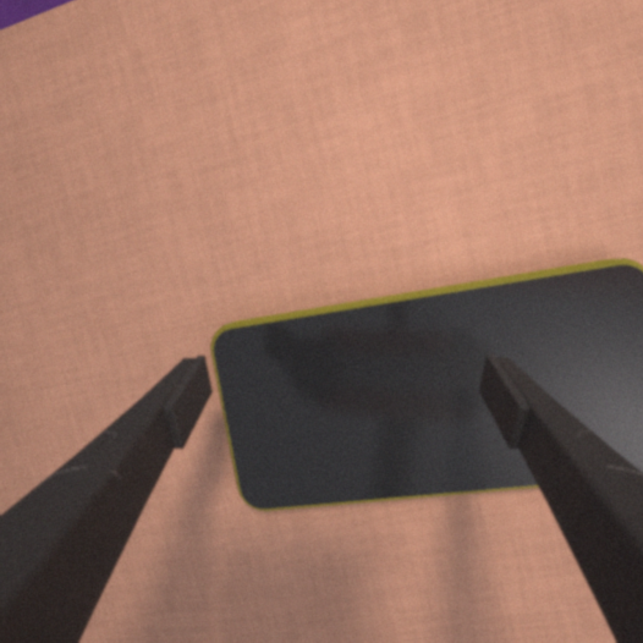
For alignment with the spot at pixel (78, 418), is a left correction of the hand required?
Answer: yes
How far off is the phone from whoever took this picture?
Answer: 11.5 centimeters
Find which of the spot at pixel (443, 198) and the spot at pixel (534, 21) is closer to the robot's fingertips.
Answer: the spot at pixel (443, 198)
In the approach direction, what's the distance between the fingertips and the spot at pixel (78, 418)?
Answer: 3.1 centimeters
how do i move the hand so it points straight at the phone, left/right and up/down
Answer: right by 2.4 centimeters; down by 1.6 centimeters
